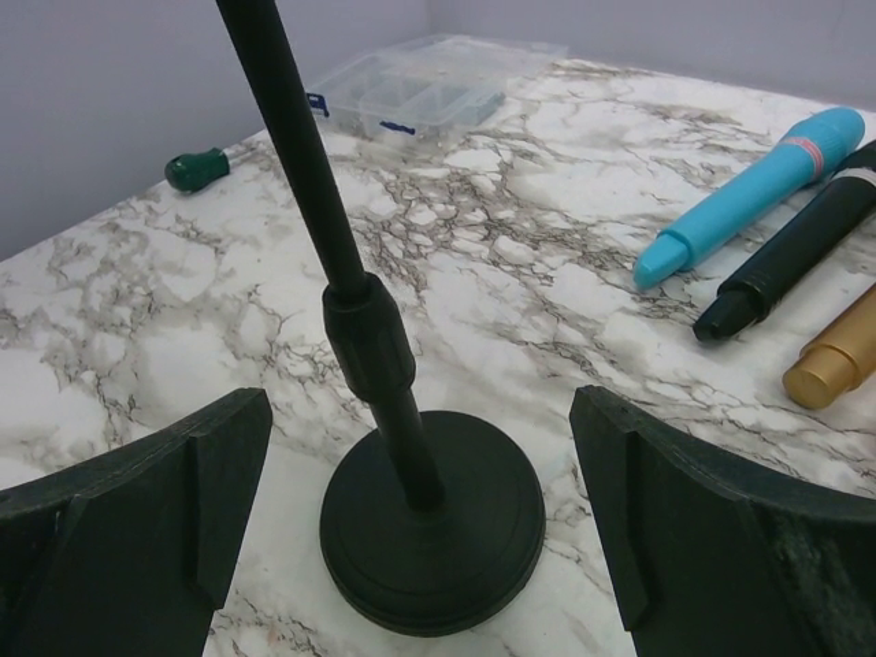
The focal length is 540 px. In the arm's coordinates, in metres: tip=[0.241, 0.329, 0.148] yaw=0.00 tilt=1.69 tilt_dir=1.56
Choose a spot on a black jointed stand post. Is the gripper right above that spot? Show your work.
Black jointed stand post: pixel (433, 519)
Going straight down, the gripper lands at: (467, 580)
Offset right in the picture ≈ -0.015 m
Offset up in the picture ≈ 0.027 m
Picture right, in the arm's axes = (cos(yaw), sin(yaw)) = (cos(0.00), sin(0.00)) = (1.000, 0.000)
Picture up, in the arm's axes = (-sin(yaw), cos(yaw)) = (0.000, 1.000)
Move = offset right × picture right + offset up × picture up = -0.015 × (1.000, 0.000) + 0.027 × (0.000, 1.000) = (-0.015, 0.027) m
New position = tip + move = (0.241, 0.329) + (-0.015, 0.027) = (0.226, 0.356) m
Length of the move = √((-0.015)² + 0.027²) = 0.031 m
Lined up (within 0.02 m)? 0.031 ≥ 0.02, so no
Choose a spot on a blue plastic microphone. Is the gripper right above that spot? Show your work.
Blue plastic microphone: pixel (816, 144)
Going straight down, the gripper lands at: (467, 580)
Offset right in the picture ≈ 0.268 m
Offset up in the picture ≈ 0.273 m
Picture right, in the arm's axes = (cos(yaw), sin(yaw)) = (cos(0.00), sin(0.00)) = (1.000, 0.000)
Picture up, in the arm's axes = (-sin(yaw), cos(yaw)) = (0.000, 1.000)
Move = offset right × picture right + offset up × picture up = 0.268 × (1.000, 0.000) + 0.273 × (0.000, 1.000) = (0.268, 0.273) m
New position = tip + move = (0.241, 0.329) + (0.268, 0.273) = (0.509, 0.602) m
Length of the move = √(0.268² + 0.273²) = 0.383 m
Lined up (within 0.02 m)? 0.383 ≥ 0.02, so no
